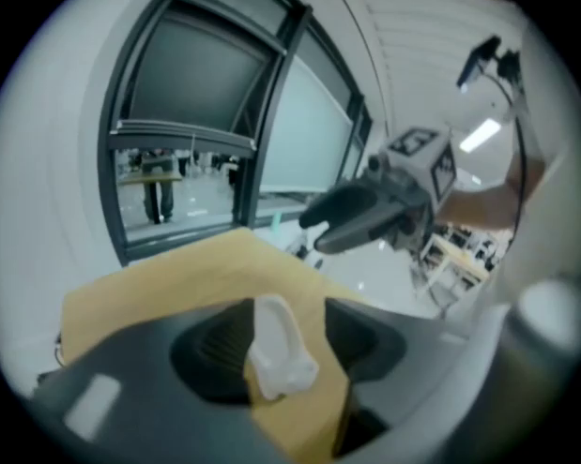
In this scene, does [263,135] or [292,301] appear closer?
[292,301]

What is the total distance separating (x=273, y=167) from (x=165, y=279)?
3.745ft

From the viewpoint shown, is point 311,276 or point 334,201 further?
point 311,276

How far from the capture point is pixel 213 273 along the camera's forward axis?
332 millimetres

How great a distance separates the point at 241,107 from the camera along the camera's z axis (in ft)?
2.315

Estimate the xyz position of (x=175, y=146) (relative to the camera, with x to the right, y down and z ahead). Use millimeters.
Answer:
(-535, -397, 491)

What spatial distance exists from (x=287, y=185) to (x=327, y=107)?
985mm

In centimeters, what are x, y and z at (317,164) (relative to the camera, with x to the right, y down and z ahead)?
(32.8, -81.3, 158.6)

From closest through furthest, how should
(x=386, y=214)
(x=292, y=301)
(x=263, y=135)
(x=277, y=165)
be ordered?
(x=386, y=214) < (x=292, y=301) < (x=263, y=135) < (x=277, y=165)

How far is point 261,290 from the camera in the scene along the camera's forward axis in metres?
0.331

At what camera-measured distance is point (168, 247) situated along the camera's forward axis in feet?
2.401

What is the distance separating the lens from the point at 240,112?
28.69 inches

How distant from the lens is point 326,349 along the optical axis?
0.739 ft

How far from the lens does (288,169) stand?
4.261 ft

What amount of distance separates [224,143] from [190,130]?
0.697ft

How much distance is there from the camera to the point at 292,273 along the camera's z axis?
0.407 metres

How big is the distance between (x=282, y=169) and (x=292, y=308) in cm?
121.3

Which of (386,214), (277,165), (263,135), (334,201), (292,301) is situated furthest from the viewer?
(277,165)

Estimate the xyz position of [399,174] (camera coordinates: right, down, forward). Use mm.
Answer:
(122, -64, 129)

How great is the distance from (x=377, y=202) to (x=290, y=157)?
51.10 inches

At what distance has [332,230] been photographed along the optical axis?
136 mm

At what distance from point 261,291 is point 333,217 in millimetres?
249

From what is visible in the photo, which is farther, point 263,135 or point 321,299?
point 263,135
